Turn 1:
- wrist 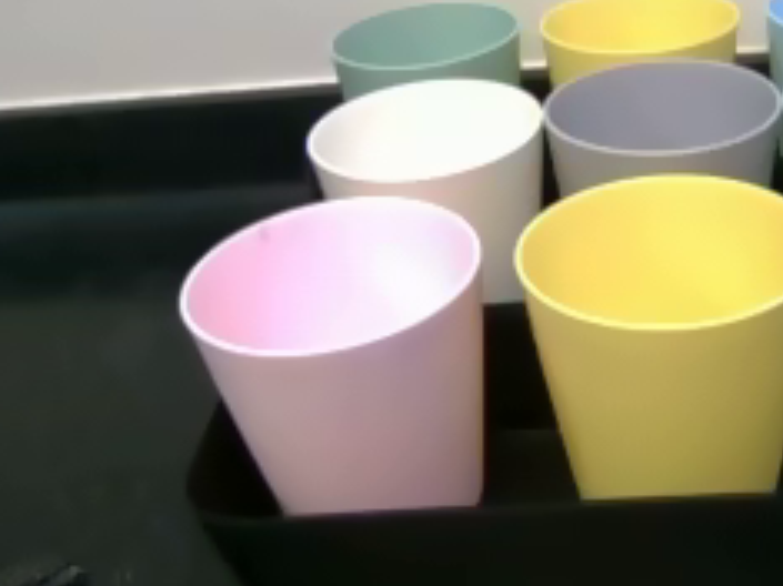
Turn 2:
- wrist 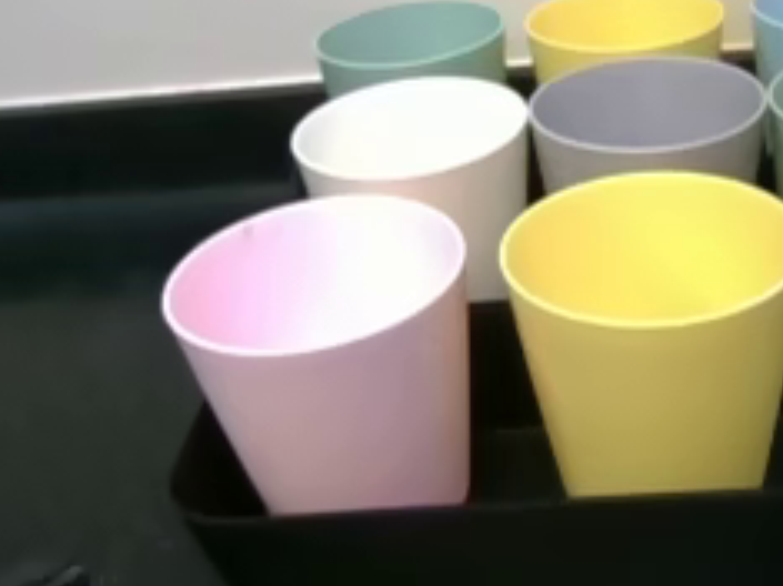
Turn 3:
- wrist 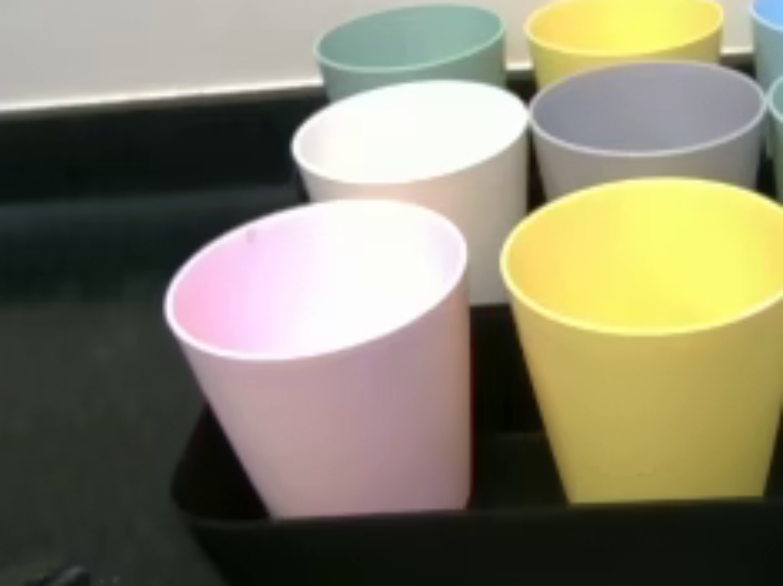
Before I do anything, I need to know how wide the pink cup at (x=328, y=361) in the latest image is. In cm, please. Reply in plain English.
A grasp on the pink cup at (x=328, y=361) in the latest image requires a jaw opening of about 6.6 cm.
